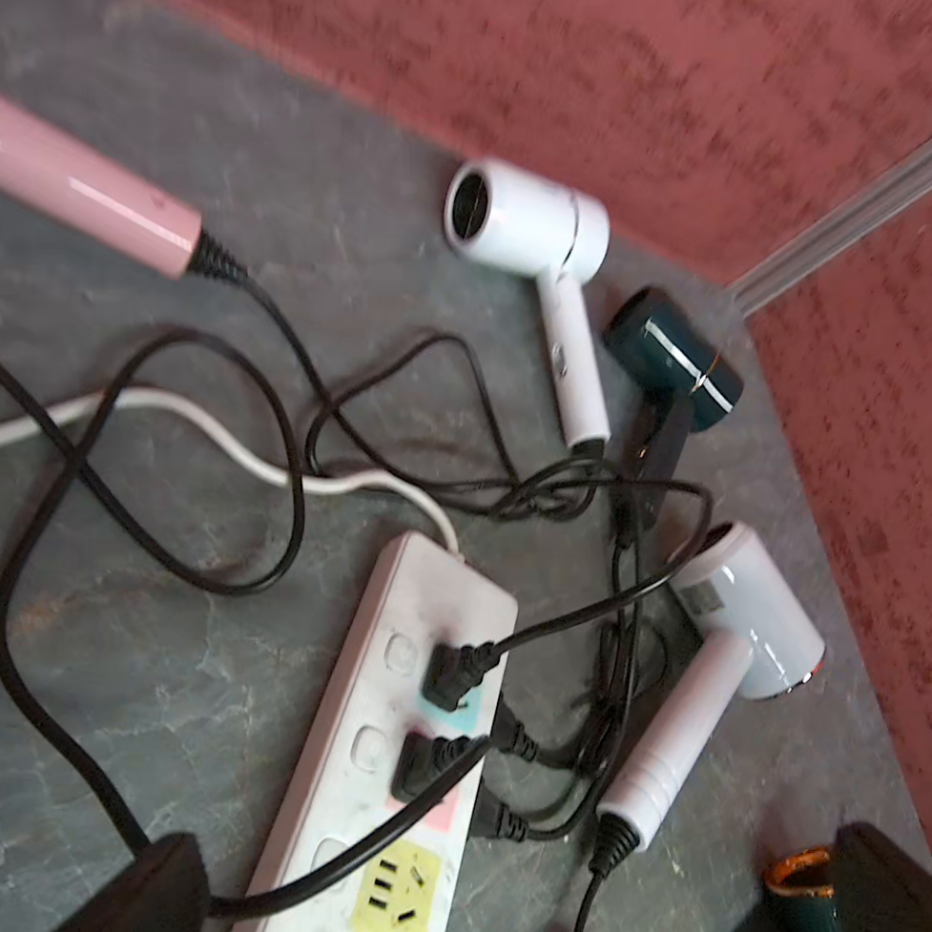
| finger-to-white T-shaped plastic blow dryer at 527,224 gap | 17 in |
